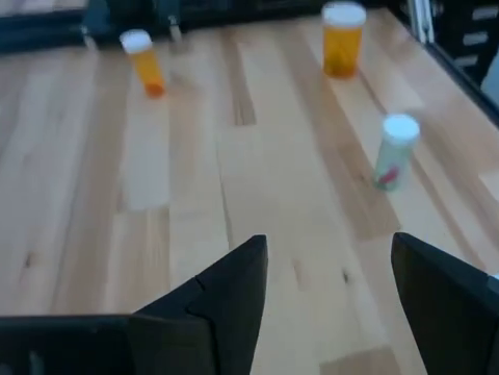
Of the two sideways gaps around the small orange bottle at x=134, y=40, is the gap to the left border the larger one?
no
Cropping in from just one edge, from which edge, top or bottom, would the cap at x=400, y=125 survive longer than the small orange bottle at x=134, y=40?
top
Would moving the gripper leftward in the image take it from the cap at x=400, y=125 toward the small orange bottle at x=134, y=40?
yes
